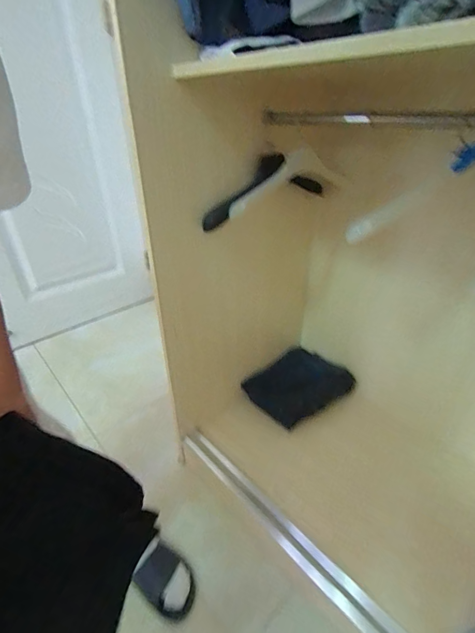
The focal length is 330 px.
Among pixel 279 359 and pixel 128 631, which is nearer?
pixel 128 631

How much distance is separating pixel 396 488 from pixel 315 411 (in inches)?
13.09

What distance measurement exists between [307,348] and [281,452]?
459 mm

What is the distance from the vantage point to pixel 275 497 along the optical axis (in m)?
0.948

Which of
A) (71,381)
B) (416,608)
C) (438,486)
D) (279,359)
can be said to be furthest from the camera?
(71,381)

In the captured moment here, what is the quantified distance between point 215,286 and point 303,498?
75.9 cm

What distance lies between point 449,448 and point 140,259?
184.8 centimetres

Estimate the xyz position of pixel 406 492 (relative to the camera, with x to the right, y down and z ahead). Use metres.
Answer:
(0.493, 0.514, 0.976)

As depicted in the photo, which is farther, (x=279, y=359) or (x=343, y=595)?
(x=279, y=359)

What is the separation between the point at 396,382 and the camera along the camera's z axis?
1177 millimetres

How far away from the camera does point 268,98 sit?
2.636 ft

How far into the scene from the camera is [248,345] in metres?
1.310

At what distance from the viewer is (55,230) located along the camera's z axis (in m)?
1.835

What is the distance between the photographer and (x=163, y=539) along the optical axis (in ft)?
3.099

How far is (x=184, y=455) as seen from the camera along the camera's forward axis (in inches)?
46.26

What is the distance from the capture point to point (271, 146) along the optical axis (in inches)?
33.90

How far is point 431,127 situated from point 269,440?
935 mm

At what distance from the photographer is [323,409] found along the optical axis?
1.223 m

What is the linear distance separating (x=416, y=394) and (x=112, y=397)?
1265 mm

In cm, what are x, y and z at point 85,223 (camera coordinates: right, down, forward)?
(-86.9, -53.4, 191.5)

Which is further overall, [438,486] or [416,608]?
[438,486]

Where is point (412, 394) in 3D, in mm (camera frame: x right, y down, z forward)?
(597, 268, 1145)

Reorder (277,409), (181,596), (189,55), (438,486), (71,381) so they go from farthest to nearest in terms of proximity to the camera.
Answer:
(71,381) > (277,409) > (438,486) > (181,596) > (189,55)
